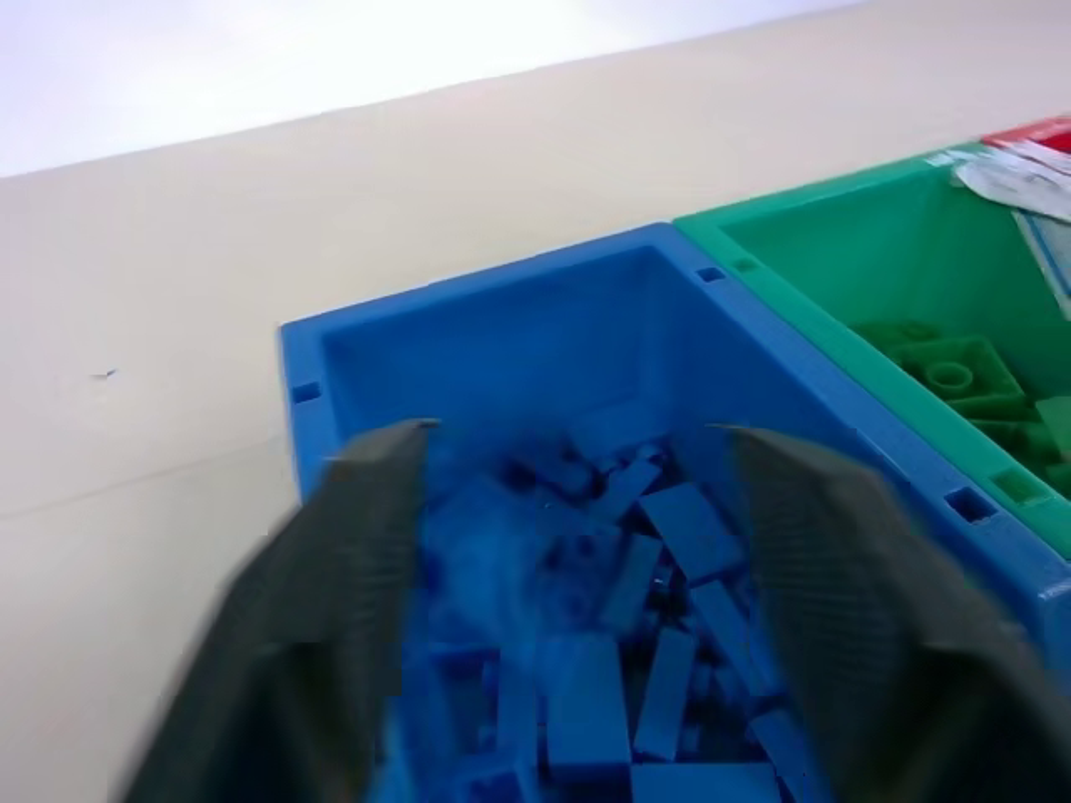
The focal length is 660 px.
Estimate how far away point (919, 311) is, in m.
0.26
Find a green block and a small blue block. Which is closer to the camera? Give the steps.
Green block: pixel (961, 368), depth ≈ 23.2 cm
Small blue block: pixel (589, 748), depth ≈ 15.3 cm
Depths: 15.3 < 23.2
Closer to the camera: small blue block
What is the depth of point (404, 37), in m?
0.53
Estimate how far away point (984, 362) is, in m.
0.23
